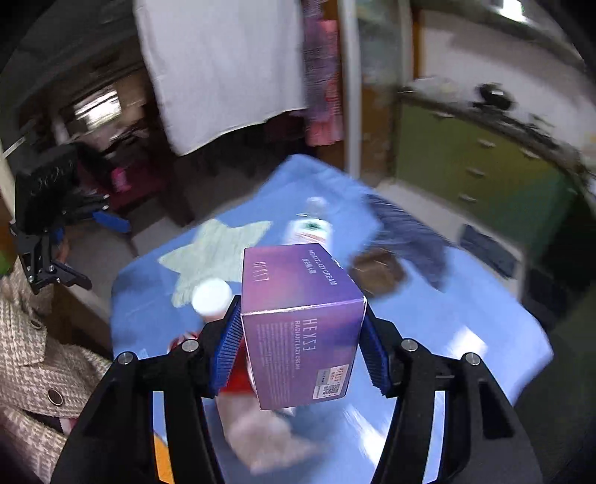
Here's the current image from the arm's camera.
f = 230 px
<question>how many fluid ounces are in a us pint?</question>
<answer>There are 16 US fluid ounces in a US pint.</answer>
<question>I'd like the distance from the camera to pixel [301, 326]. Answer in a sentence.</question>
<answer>Pixel [301, 326] sits about 10 centimeters away.</answer>
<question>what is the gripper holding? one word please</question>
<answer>box</answer>
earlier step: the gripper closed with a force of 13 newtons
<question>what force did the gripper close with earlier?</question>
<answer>13 newtons</answer>
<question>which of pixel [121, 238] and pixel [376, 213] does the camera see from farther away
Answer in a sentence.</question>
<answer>That's pixel [121, 238].</answer>
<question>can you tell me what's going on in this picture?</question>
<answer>A black gripper with blue pads is working over a cluttered blue surface in a home, with green cabinets in the background.</answer>
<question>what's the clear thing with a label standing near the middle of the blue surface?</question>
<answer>a plastic bottle</answer>
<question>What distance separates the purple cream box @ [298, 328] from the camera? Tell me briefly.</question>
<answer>Somewhere near 10 centimeters.</answer>
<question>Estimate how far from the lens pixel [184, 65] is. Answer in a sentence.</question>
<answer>I'd estimate 64 centimeters.</answer>
